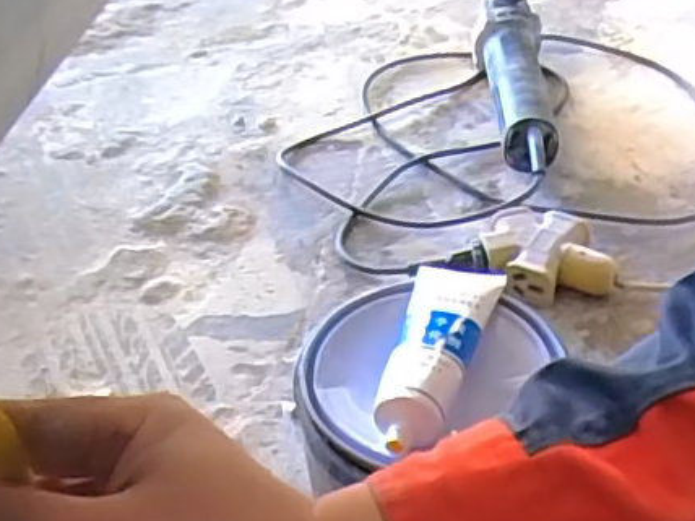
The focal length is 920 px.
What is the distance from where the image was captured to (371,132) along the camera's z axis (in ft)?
3.38

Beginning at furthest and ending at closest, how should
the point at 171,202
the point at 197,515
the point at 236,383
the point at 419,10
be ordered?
1. the point at 419,10
2. the point at 171,202
3. the point at 236,383
4. the point at 197,515

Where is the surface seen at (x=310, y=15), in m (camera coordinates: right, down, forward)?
(-0.052, -0.349, 1.297)

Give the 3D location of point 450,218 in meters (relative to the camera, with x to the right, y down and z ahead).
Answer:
(0.100, -0.041, 0.896)

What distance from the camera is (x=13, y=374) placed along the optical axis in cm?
77.7

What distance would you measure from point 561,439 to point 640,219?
596mm

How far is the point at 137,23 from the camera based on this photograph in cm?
131.2

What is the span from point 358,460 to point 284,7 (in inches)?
38.47

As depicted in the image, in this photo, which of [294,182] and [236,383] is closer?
[236,383]

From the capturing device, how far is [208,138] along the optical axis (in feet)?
3.45

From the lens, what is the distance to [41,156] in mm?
1054

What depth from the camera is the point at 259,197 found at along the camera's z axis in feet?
3.12

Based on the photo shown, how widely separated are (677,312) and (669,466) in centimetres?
7.0

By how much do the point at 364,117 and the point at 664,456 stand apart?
2.653 ft

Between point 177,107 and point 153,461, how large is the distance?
34.21 inches

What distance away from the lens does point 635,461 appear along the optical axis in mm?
301

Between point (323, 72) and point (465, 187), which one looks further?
point (323, 72)

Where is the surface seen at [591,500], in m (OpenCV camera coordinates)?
(0.078, 0.077, 0.297)

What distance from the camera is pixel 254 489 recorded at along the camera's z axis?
11.73 inches

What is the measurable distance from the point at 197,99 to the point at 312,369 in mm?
677

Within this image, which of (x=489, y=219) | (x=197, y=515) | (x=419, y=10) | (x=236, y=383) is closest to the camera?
(x=197, y=515)

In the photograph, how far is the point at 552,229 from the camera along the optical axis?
0.80 m
